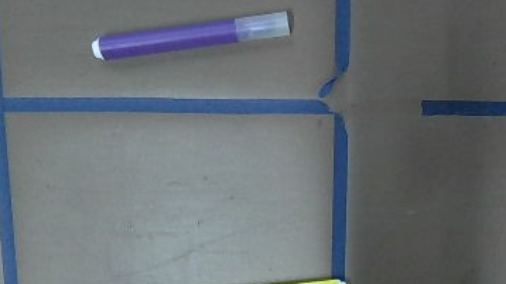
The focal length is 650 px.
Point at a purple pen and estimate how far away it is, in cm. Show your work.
Position in the image: (204, 34)
Edges: (92, 49), (288, 23)
Apparent span = sqrt((288 - 92)**2 + (49 - 23)**2) = 198 px
Real span ~ 13.3 cm
Depth = focal length * real span / apparent span = 650 * 13.3 / 198 = 43.7 cm
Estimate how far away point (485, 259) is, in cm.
47.8
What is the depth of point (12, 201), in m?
0.467
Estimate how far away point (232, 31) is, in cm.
44.0
